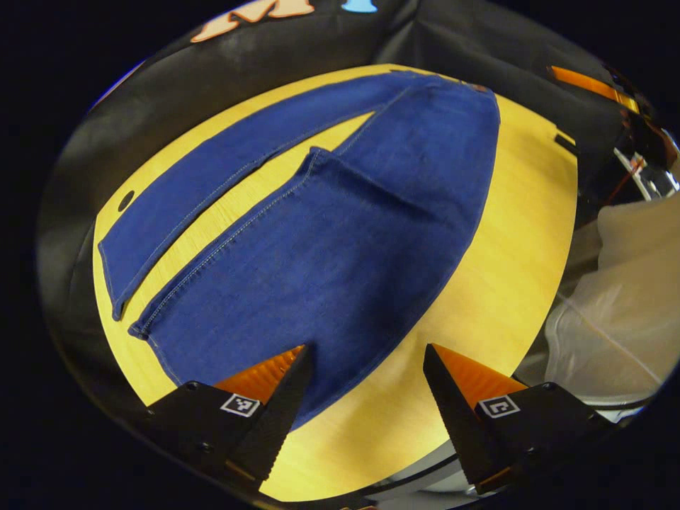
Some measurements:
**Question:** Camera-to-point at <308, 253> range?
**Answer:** 8 inches

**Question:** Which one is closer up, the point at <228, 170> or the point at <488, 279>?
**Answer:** the point at <488, 279>

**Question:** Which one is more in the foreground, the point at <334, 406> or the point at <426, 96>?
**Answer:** the point at <334, 406>

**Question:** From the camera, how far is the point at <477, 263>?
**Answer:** 7 inches

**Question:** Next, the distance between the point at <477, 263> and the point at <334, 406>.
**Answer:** 7 inches

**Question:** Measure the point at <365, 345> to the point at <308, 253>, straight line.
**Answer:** 4 inches

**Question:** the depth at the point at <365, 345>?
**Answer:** 6 inches

